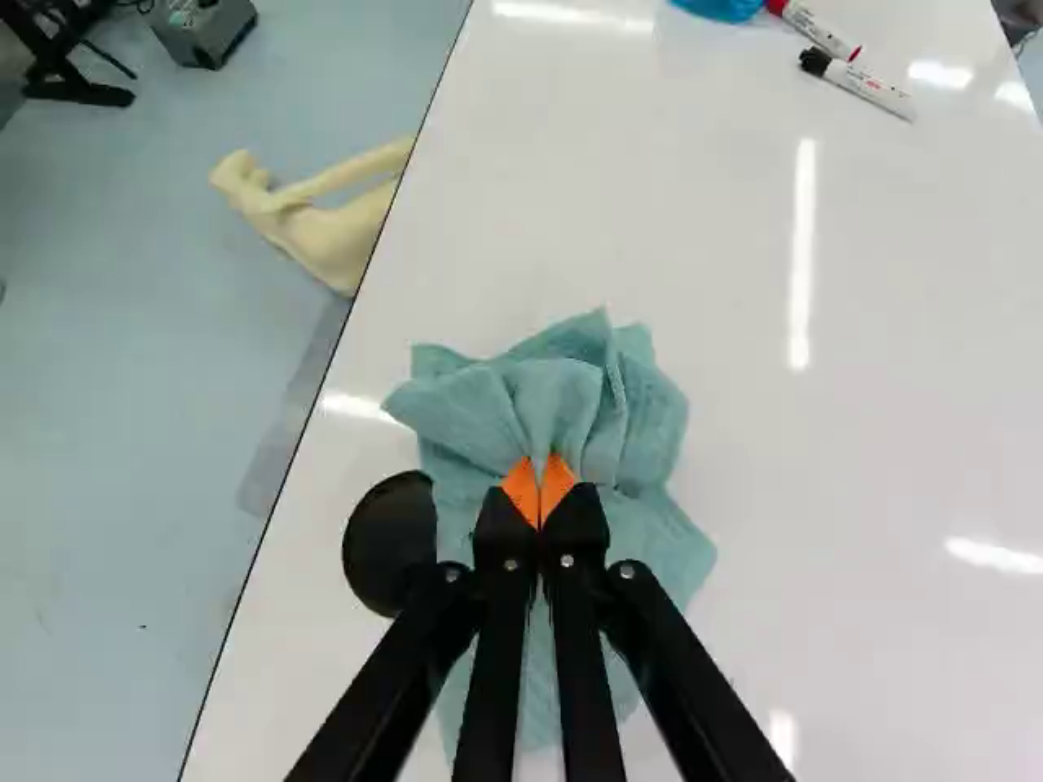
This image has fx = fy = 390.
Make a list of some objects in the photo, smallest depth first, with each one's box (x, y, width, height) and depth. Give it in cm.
1. black round object: [342, 471, 95, 146]; 24.8 cm
2. whiteboard marker: [800, 47, 116, 75]; 37.0 cm
3. beige plastic chair: [209, 137, 207, 160]; 98.1 cm

